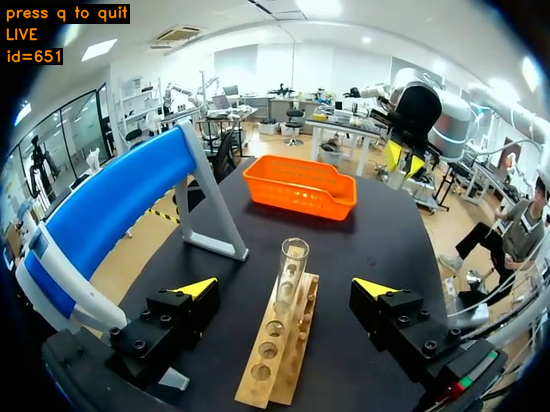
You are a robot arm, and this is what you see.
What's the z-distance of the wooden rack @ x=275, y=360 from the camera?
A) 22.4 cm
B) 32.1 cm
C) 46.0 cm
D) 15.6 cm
D)
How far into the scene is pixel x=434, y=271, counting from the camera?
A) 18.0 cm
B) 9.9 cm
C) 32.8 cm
C)
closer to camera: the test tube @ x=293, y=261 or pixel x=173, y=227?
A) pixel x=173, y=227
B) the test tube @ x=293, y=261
B)
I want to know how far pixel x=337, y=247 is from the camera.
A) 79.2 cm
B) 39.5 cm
B)
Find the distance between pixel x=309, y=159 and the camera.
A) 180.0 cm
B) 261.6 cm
B)
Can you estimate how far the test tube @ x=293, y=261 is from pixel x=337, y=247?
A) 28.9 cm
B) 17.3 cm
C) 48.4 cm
A)
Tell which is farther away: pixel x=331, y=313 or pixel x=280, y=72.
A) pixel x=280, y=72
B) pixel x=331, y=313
A)
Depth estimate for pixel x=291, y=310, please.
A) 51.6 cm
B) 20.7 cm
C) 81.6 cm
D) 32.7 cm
B)
